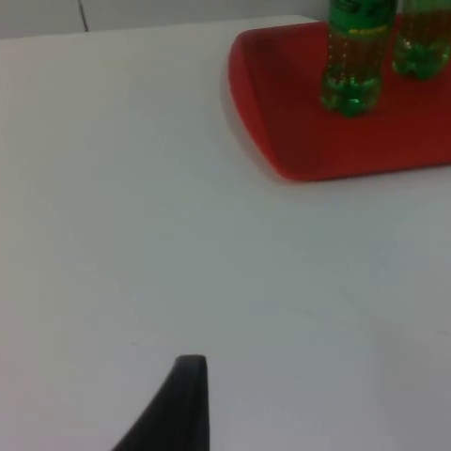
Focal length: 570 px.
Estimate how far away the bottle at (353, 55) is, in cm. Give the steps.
True size ≈ 5.3 cm
Opposite edges: (328, 53), (382, 59)
Apparent size = √((382 − 328)² + (59 − 53)²) = 54 px
Distance = focal length × true size / apparent size = 570 × 5.3 / 54 = 55.9 cm
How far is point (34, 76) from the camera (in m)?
0.675
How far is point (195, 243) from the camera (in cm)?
50.8
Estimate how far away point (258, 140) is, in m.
0.564
